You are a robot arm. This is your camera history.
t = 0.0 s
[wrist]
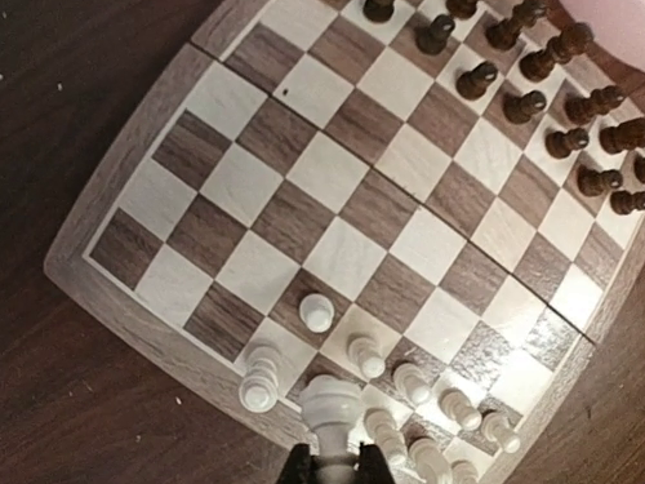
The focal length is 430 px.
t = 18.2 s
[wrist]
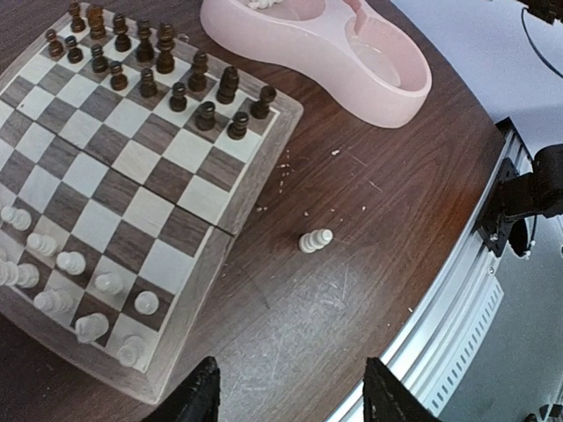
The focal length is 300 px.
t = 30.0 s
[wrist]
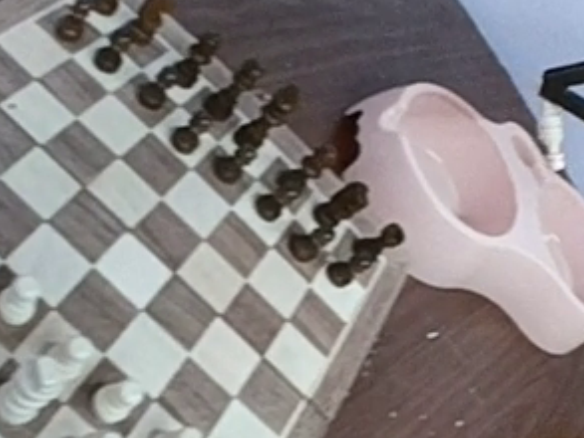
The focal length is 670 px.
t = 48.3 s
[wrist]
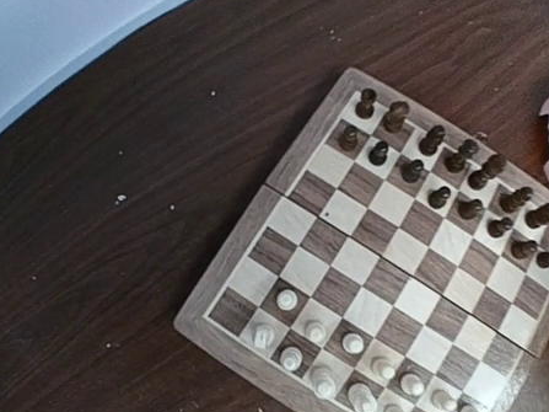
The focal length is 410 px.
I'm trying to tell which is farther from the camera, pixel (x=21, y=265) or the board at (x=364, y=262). Between pixel (x=21, y=265) and the board at (x=364, y=262), the one lying at greater depth is pixel (x=21, y=265).
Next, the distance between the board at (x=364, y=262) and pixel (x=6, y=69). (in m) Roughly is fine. In the real scene, the board at (x=364, y=262) and pixel (x=6, y=69) are separated by 0.44 m, point to point.
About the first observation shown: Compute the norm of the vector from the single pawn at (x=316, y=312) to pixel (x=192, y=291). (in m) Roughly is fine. In the real scene, the single pawn at (x=316, y=312) and pixel (x=192, y=291) are separated by 0.06 m, point to point.
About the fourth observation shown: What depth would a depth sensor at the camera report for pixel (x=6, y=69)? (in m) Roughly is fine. In camera coordinates, pixel (x=6, y=69) has a depth of 0.39 m.
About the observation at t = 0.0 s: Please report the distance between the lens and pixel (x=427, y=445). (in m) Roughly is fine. Measured from the camera, pixel (x=427, y=445) is 0.21 m away.
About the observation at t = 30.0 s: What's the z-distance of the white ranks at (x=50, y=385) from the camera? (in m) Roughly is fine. The distance from the camera to the white ranks at (x=50, y=385) is 0.25 m.
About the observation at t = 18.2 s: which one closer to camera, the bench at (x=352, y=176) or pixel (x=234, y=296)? Depth-wise, of the bench at (x=352, y=176) and pixel (x=234, y=296), the nearer is pixel (x=234, y=296).
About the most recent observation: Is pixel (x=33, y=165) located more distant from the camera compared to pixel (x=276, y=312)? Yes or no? yes
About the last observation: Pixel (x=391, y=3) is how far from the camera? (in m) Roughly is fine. The image puts pixel (x=391, y=3) at a depth of 0.42 m.
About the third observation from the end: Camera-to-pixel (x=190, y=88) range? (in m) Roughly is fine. Pixel (x=190, y=88) is at a depth of 0.23 m.
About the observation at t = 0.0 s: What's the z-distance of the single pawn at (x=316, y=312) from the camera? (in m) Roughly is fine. In camera coordinates, the single pawn at (x=316, y=312) has a depth of 0.20 m.
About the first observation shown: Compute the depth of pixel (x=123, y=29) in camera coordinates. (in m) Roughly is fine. Pixel (x=123, y=29) has a depth from the camera of 0.22 m.
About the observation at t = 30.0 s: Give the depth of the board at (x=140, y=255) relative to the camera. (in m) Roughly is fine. The camera is separated from the board at (x=140, y=255) by 0.32 m.
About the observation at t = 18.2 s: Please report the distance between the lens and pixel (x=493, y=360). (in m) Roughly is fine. The camera is separated from pixel (x=493, y=360) by 0.32 m.
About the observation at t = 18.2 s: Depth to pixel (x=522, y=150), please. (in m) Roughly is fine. In camera coordinates, pixel (x=522, y=150) has a depth of 0.48 m.
